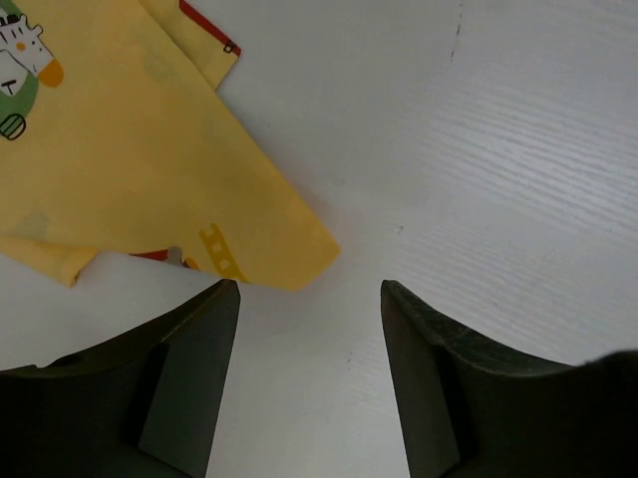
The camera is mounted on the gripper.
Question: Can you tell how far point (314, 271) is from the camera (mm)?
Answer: Approximately 201 millimetres.

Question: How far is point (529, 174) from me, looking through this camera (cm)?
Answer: I'd estimate 18.5 centimetres.

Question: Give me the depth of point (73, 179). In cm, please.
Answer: About 19.8 centimetres from the camera.

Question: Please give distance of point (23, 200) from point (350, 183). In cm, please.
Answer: I get 17.1 centimetres.

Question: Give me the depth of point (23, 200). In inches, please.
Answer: Somewhere near 7.9 inches.

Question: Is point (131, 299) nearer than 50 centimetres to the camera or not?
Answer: Yes

